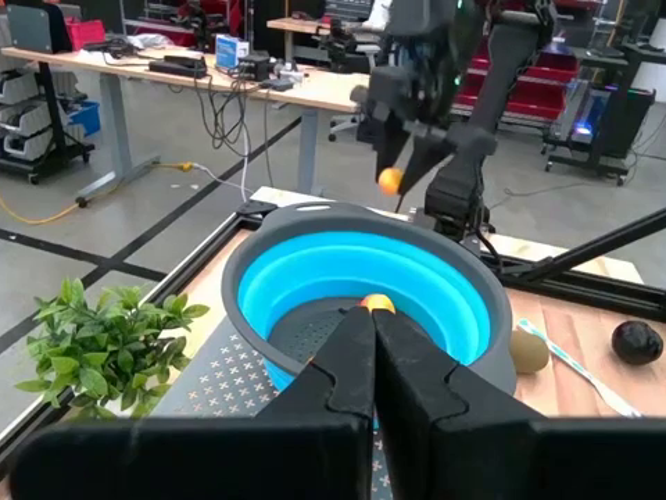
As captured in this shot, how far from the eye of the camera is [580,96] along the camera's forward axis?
3.671 meters

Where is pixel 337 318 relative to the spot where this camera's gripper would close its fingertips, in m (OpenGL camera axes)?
(-0.006, -0.039, -0.280)

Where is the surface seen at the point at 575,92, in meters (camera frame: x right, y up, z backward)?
(1.989, 1.294, -3.681)

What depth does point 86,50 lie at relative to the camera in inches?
91.20

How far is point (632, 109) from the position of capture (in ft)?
11.336

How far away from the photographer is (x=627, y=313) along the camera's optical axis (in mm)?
708

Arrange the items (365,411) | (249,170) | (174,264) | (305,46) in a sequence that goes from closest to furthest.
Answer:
(365,411) → (174,264) → (249,170) → (305,46)

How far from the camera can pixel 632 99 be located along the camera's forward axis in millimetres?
3426

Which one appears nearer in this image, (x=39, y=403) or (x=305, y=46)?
(x=39, y=403)

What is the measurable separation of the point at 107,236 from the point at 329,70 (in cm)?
149.6

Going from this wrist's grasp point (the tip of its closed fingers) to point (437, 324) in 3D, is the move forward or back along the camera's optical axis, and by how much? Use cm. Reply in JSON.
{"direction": "forward", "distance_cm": 25.6}

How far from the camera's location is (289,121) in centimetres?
397.6

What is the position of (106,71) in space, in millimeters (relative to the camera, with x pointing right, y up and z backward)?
(-1080, 848, -2123)

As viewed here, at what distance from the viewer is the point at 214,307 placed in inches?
24.23

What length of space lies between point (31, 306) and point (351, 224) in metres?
1.902

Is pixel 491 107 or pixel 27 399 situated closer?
pixel 491 107

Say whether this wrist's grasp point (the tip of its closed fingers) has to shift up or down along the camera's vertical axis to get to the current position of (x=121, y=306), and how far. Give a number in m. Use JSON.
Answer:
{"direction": "down", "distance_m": 0.030}

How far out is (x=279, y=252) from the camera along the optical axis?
37.1cm

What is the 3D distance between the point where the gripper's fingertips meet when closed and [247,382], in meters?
0.245

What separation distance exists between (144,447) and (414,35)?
0.451m

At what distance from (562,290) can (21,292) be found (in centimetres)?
204.8

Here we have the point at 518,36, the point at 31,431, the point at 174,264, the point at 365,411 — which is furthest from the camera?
the point at 174,264

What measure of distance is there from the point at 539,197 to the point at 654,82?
1.881 meters

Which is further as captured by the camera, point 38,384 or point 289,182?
point 289,182

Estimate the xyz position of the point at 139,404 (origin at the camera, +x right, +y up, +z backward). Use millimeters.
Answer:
(-178, -142, -409)

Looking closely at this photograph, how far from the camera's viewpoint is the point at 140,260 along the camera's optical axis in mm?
2152

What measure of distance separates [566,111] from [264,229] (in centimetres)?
410.7
